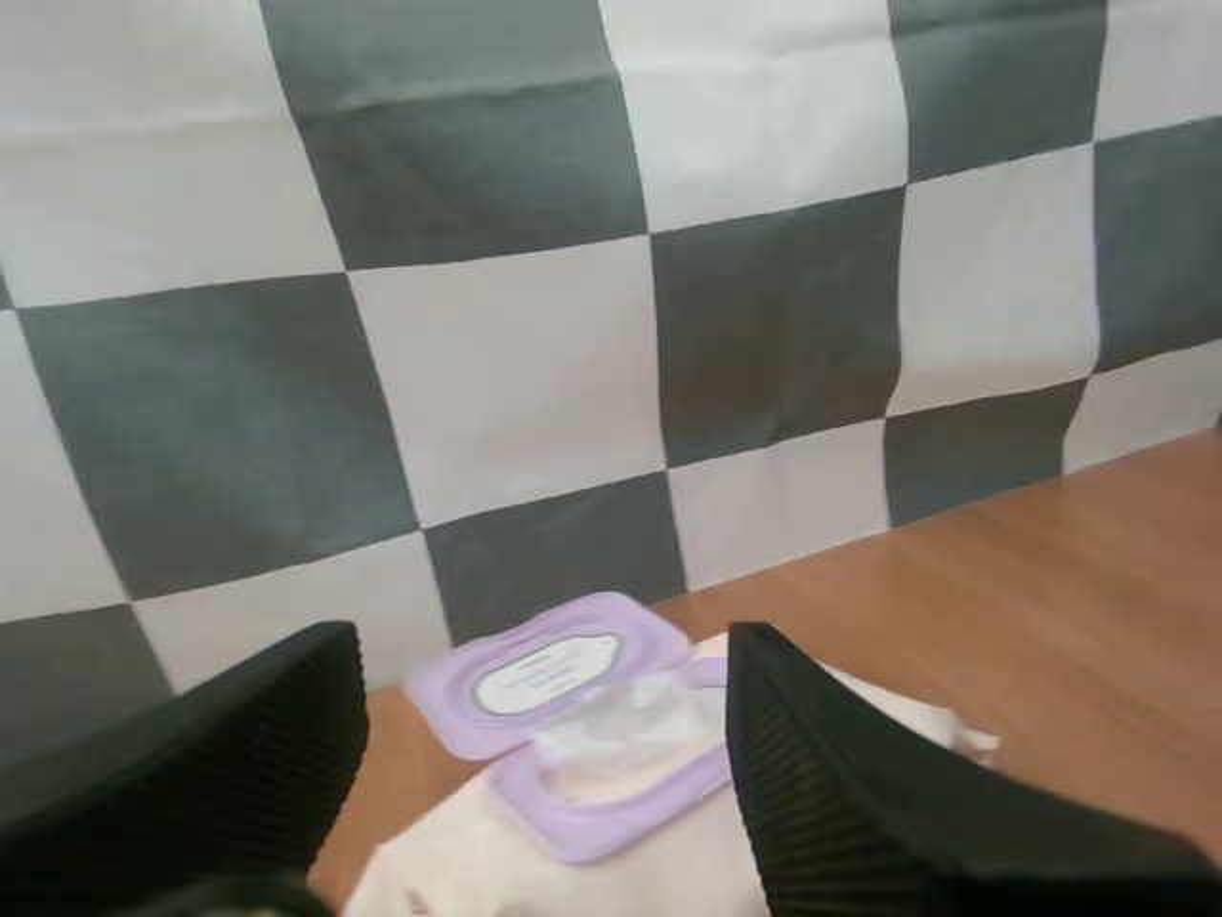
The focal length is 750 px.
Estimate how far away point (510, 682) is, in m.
0.30
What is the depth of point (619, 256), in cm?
39.2
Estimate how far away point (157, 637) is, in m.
0.40
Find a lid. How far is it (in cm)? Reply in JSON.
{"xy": [489, 692], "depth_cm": 29.5}
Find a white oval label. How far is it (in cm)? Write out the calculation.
Pixel: (566, 663)
Endpoints: (480, 704), (619, 640)
Size in the image = √((619 − 480)² + (704 − 640)²) = 153 px
True size ≈ 6.5 cm
Depth = focal length × true size / size in the image = 750 × 6.5 / 153 = 31.9 cm
